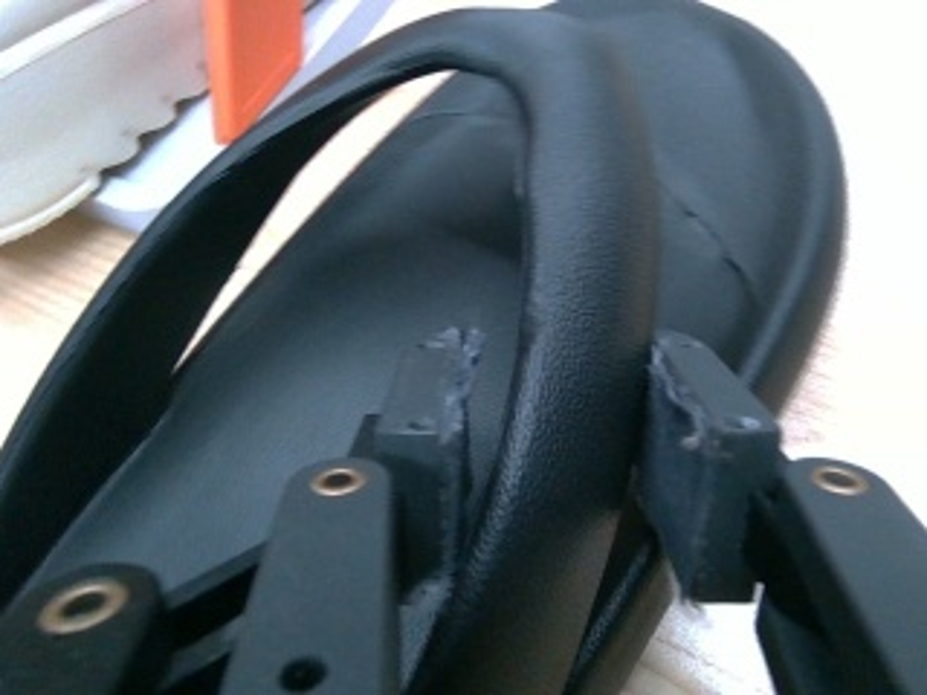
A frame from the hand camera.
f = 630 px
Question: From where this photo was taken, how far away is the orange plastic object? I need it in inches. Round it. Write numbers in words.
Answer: seven inches

